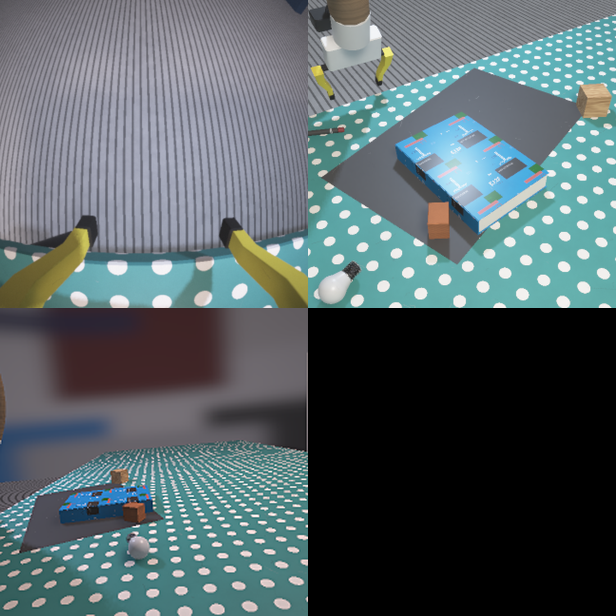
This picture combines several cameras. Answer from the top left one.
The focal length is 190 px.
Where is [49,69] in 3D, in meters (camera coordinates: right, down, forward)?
(-0.658, -0.550, 0.994)

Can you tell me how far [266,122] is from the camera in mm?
962

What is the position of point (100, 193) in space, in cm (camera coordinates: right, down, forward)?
(-24.3, 17.9, 81.9)

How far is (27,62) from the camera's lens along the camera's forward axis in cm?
101.6

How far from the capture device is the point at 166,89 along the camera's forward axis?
0.975m

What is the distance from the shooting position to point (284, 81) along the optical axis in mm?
1067

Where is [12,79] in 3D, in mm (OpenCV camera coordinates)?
(-963, -531, 974)

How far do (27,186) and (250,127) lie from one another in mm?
1229

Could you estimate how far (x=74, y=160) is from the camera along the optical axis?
85.3 centimetres

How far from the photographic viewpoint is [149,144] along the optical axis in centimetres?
88.9

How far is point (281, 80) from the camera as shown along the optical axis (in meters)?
1.066

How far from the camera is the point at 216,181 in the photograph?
85.8 cm

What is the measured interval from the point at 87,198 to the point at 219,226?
628 mm

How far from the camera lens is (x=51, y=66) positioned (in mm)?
1002
